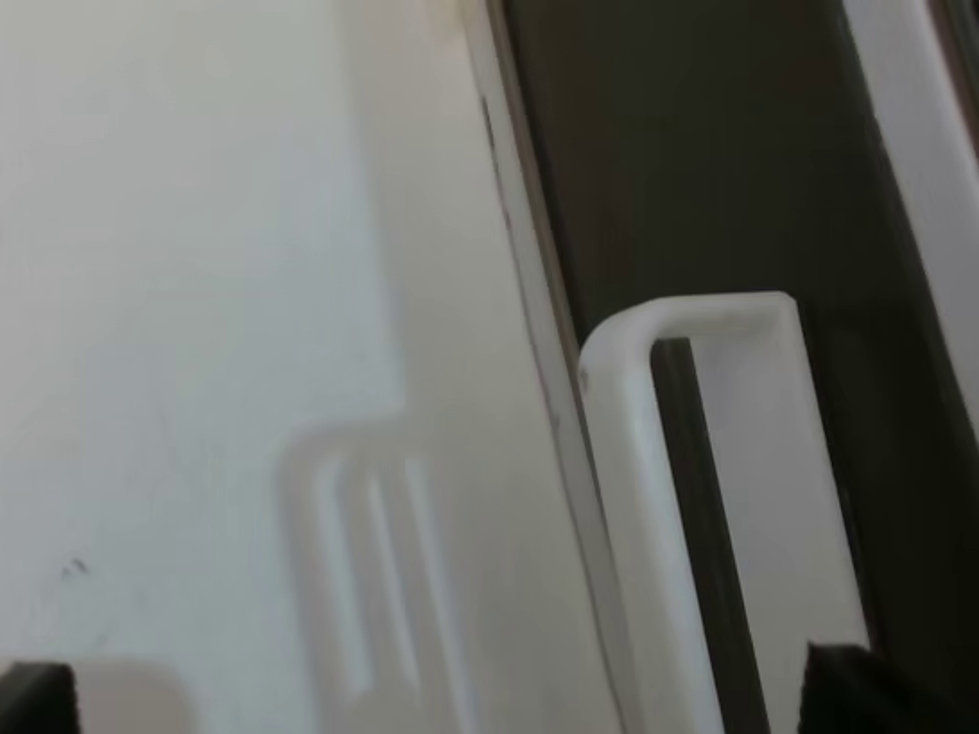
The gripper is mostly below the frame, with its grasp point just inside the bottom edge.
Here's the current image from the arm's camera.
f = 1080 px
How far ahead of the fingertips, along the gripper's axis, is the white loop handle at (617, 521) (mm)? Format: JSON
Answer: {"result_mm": 24}
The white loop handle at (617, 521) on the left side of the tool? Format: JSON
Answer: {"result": false}
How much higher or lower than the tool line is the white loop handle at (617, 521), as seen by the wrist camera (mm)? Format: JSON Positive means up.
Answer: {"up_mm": 12}
